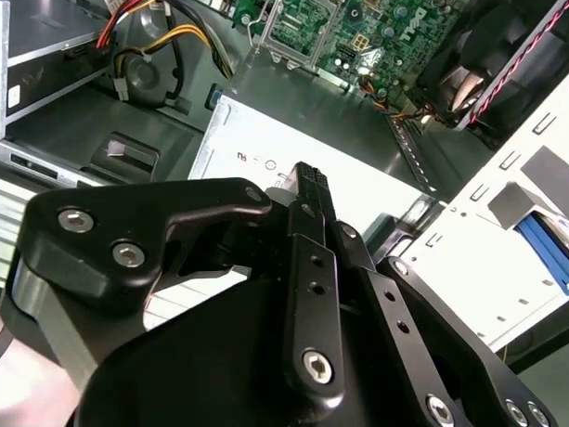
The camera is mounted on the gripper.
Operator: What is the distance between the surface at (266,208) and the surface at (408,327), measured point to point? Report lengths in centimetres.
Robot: 5.1 cm
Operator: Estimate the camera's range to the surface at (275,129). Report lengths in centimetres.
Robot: 20.1 cm
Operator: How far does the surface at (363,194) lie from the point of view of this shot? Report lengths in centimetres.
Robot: 22.1 cm
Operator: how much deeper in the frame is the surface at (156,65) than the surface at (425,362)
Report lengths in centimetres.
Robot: 25.2 cm
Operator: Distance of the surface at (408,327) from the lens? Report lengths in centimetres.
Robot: 8.6 cm
